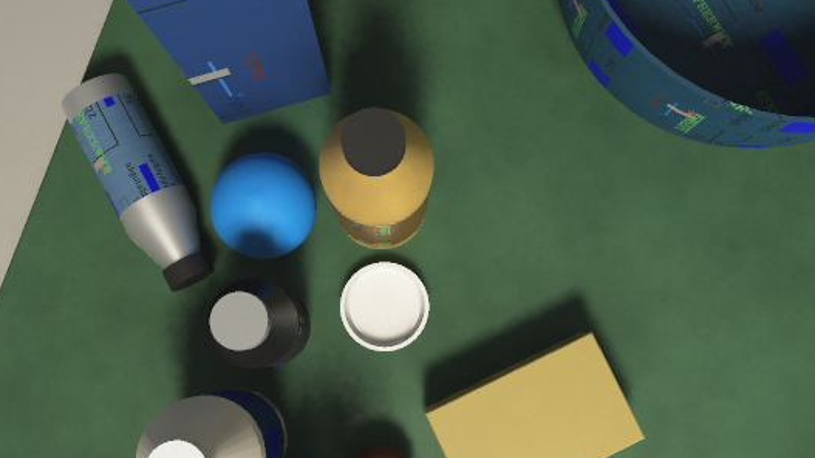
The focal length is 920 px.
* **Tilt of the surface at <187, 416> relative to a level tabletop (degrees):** 58 deg
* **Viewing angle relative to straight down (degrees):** 8 deg
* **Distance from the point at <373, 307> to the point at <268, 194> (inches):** 4.3 inches
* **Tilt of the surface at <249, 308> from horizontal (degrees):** 0 deg
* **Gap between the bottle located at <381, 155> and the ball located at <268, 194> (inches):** 0.4 inches
